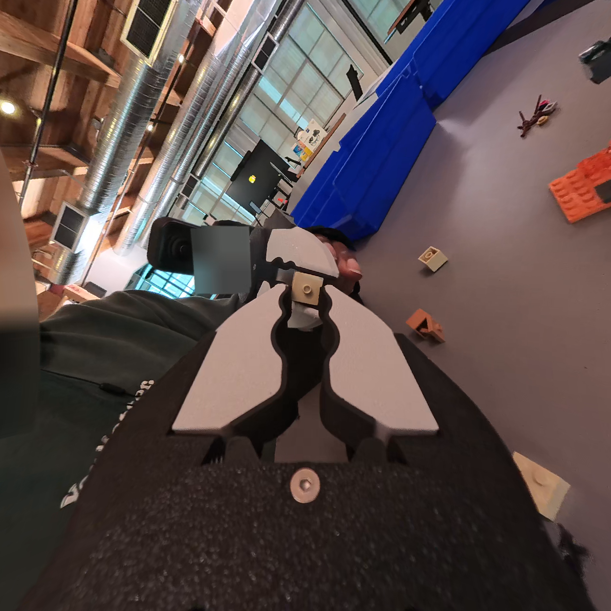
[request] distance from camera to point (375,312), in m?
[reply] That's 0.278 meters.
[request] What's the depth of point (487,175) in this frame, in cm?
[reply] Roughly 26.2 centimeters from the viewpoint.
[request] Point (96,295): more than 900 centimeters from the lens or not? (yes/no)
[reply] no
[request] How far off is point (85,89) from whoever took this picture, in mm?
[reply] Somewhere near 3174 millimeters.
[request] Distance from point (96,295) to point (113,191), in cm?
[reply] I'd say 204.7 centimeters.
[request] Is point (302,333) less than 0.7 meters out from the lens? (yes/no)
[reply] yes
